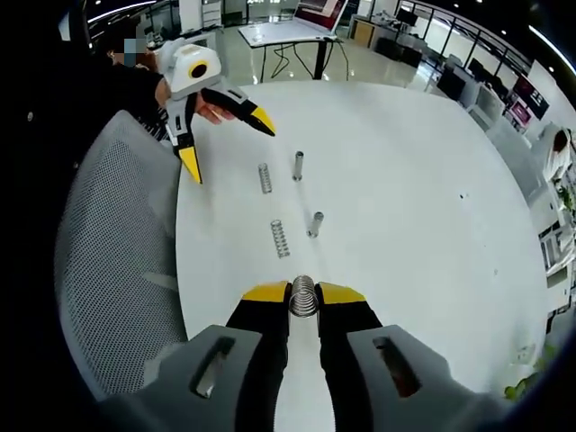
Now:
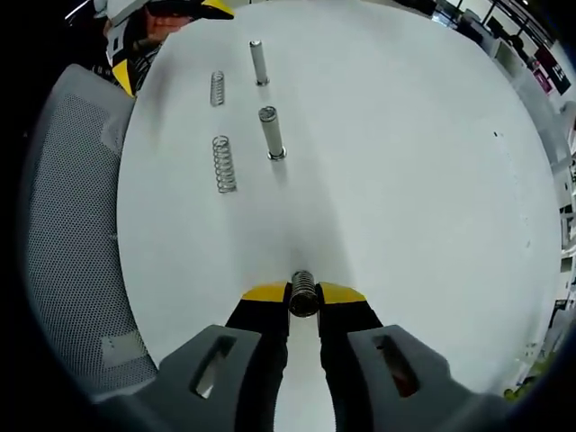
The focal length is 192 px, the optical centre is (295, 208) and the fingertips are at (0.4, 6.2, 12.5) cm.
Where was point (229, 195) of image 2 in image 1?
[283, 258]
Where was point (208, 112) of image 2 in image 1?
[260, 196]
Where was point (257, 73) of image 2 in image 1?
[294, 170]
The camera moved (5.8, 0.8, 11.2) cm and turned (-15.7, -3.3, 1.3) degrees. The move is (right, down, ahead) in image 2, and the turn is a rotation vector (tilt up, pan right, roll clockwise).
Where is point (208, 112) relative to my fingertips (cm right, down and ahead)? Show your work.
In image 1: (260, 196)
Lens distortion: too large to triangulate
Depth by eye ≈ 18.3 cm
Right of the camera ≈ -10.0 cm
Down from the camera ≈ -11.1 cm
Offset = (right, down, depth) − fingertips = (-10.0, -11.1, 18.3) − (0.4, 6.2, 12.5) = (-10.4, -17.3, 5.8) cm
Between the fingers? no
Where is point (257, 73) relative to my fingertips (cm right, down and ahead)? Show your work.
In image 1: (294, 170)
Lens distortion: too large to triangulate
Depth by eye ≈ 17.2 cm
Right of the camera ≈ -4.2 cm
Down from the camera ≈ -15.1 cm
Offset = (right, down, depth) − fingertips = (-4.2, -15.1, 17.2) − (0.4, 6.2, 12.5) = (-4.6, -21.3, 4.7) cm
Between the fingers? no
